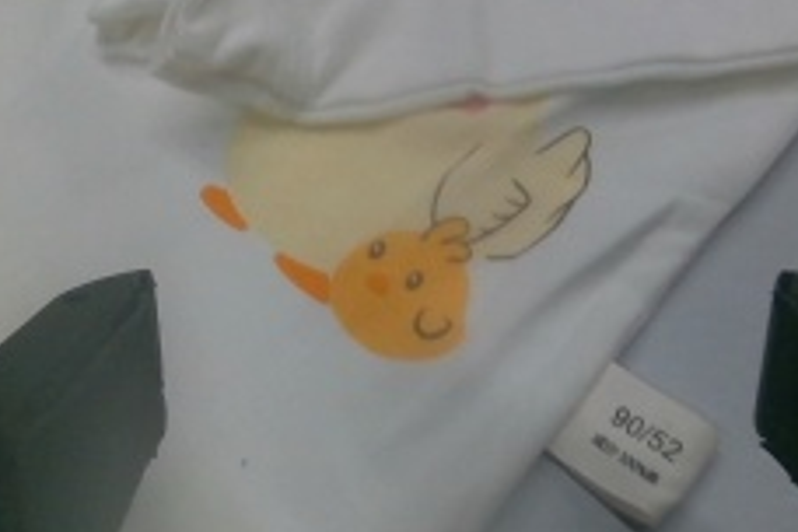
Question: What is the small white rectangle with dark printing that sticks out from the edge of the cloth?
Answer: It is a clothing label that reads 90/52.

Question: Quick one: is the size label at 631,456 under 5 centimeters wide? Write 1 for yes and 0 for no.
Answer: 1

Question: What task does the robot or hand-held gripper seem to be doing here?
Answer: Handling or folding clothing

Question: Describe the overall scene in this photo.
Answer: A white piece of fabric, apparently a garment, lies partly folded over itself with a cartoon print of yellow and orange birds showing. A small white tag with dark print sticks out from its edge at the lower right. Dark gripper fingers reach in from the left and right sides of the view.

